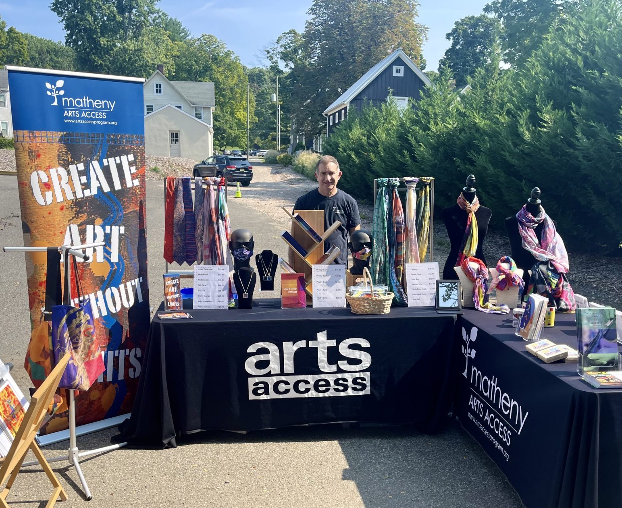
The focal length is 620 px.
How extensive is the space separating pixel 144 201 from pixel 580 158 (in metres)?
7.29

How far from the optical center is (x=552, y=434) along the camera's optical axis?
3.09 meters

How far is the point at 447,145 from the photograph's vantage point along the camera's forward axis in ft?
47.8

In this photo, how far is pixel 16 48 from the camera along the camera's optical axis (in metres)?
68.7

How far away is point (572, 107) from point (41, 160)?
328 inches

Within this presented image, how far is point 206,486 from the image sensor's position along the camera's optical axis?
380 cm

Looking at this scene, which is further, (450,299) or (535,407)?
(450,299)

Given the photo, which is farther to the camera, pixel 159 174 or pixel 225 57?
pixel 225 57

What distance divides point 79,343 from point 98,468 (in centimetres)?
93

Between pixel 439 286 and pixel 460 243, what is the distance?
0.53 metres

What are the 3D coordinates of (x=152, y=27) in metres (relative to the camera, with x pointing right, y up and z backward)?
(-15.84, 22.60, -63.51)

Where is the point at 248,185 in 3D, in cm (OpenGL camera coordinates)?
(-302, 331, -3032)

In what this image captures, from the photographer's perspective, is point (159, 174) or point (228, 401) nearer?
point (228, 401)

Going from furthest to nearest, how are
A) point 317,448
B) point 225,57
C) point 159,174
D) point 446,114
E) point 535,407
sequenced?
point 225,57 → point 159,174 → point 446,114 → point 317,448 → point 535,407

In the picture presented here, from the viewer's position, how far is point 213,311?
456 cm

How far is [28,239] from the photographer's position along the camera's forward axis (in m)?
4.23

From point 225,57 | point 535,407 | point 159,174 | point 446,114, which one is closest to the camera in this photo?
point 535,407

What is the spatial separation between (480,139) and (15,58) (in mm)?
68790

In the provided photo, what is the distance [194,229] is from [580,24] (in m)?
8.64

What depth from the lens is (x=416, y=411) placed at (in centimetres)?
450

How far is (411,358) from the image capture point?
14.6 feet

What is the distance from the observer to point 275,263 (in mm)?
4902

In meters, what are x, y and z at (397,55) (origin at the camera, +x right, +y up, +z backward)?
(5.19, 11.88, -37.42)
